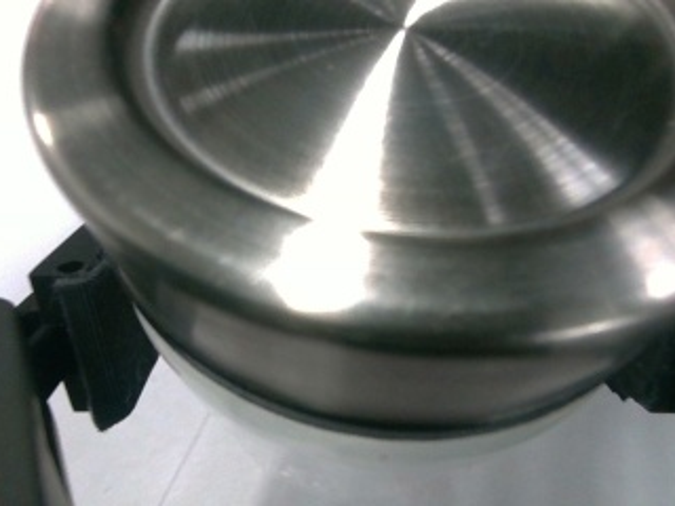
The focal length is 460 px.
Between the surface at (190, 401) and the surface at (7, 79), the one closer to the camera is the surface at (190, 401).
The Euclidean distance from the surface at (600, 481) to the surface at (119, 391) measures 20.3 centimeters.
Given the surface at (600, 481) and the surface at (72, 226), the farther one from the lens is the surface at (72, 226).
With the surface at (572, 479) set to zero depth, the surface at (3, 150) sits at 6.7 centimeters.
The range from the camera to the surface at (119, 391) is 8.2 centimeters.
As the crow flies, the surface at (7, 79) to the surface at (572, 479) is 39.2 centimeters.
